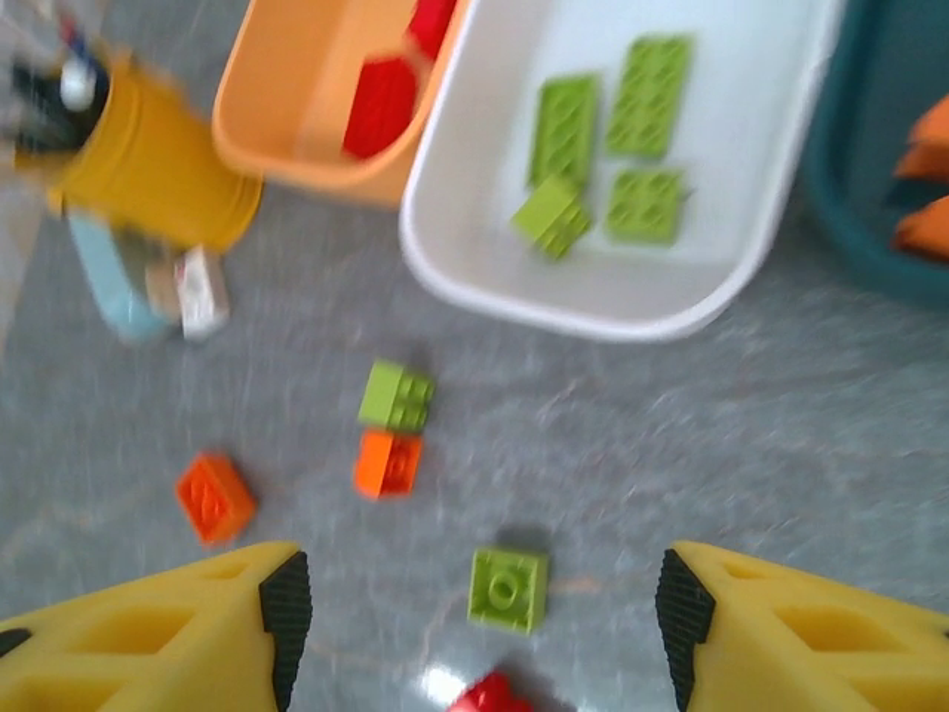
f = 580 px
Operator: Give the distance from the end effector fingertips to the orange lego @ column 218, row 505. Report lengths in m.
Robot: 0.310 m
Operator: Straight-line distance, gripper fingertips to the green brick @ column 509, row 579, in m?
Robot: 0.189 m
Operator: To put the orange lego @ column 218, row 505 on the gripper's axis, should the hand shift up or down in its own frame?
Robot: Down
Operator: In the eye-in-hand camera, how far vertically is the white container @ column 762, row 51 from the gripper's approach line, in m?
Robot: Up 0.082 m
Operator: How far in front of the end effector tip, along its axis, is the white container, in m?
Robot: 0.252 m
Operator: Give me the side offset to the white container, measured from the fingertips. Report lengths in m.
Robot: Right 0.139 m
